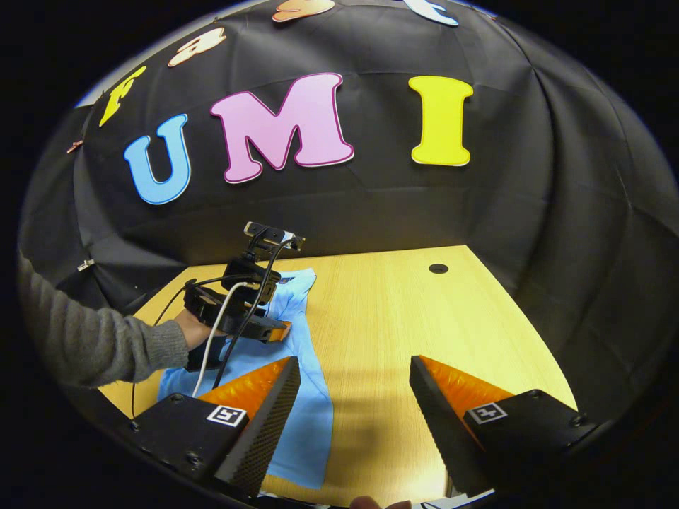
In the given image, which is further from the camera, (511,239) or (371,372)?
(511,239)

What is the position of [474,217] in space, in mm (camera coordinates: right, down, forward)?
(402, -130, 586)

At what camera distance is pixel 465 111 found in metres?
0.403

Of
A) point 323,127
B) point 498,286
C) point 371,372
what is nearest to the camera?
point 371,372

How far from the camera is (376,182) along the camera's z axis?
0.562 metres

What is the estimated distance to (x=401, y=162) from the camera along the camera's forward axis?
1.712ft

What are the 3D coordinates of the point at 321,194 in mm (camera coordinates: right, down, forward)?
(-50, -184, 591)

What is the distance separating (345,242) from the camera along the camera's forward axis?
0.687 m

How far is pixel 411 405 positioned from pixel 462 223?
0.575m

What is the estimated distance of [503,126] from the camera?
1.317 ft

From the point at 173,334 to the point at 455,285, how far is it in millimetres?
530

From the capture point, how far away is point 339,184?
1.878 ft

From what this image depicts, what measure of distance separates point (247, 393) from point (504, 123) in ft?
2.514

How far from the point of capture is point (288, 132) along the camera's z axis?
1.578 feet

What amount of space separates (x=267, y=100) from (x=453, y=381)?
2.160 feet

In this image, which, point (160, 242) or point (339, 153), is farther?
point (160, 242)

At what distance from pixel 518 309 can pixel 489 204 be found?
38.6cm

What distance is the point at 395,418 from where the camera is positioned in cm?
20.6

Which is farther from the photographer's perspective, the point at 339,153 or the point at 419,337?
the point at 339,153

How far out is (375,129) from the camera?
47.4cm

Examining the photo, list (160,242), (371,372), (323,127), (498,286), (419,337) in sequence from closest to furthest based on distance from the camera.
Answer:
1. (371,372)
2. (419,337)
3. (498,286)
4. (323,127)
5. (160,242)

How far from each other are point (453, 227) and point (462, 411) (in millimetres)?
644

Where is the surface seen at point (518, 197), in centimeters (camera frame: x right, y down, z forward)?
(54.3, -20.5, 51.5)
